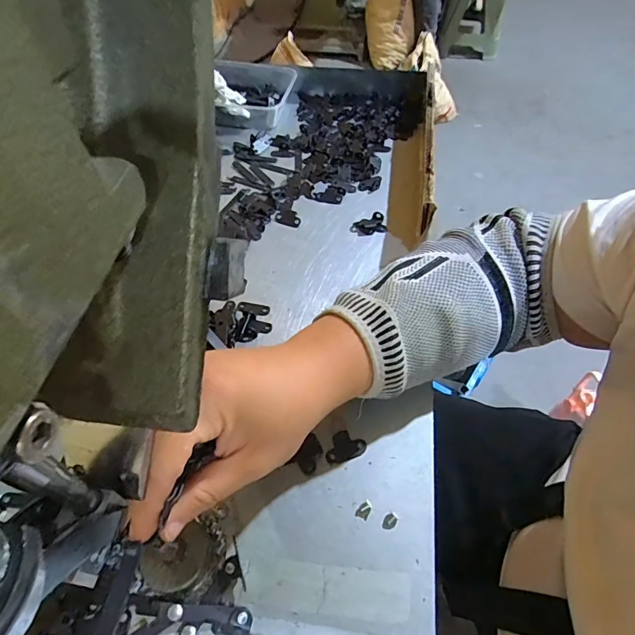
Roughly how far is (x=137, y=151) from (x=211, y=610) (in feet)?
0.793

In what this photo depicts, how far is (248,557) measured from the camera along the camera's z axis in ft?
0.860

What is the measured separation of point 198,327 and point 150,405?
0.111 feet

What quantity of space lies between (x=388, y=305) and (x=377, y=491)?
0.123 meters

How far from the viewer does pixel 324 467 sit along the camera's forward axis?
0.970ft

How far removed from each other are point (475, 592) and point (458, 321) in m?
0.316

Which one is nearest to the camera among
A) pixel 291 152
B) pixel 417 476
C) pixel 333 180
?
pixel 417 476

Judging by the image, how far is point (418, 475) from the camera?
0.953 feet

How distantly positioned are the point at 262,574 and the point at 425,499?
111mm

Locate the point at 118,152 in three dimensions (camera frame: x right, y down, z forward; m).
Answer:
(-0.058, -0.048, 0.127)

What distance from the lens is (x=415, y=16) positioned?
2.392 m

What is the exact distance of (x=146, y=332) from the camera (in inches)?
5.65

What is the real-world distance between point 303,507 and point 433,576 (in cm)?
8.7

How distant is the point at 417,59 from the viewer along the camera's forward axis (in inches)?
77.59

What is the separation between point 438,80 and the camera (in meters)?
1.963

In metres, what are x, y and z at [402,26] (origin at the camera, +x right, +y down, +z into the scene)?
(0.478, -1.635, 2.424)

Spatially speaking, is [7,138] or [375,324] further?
[375,324]

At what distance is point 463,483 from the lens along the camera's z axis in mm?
443

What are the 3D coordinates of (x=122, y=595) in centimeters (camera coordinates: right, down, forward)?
(-11.2, 16.0, 24.9)

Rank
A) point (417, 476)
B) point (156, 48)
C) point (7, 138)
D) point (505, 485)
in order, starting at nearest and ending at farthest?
point (7, 138), point (156, 48), point (417, 476), point (505, 485)

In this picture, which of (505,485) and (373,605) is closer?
(373,605)

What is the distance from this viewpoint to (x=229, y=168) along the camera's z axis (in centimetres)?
50.9

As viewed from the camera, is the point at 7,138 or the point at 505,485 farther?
the point at 505,485
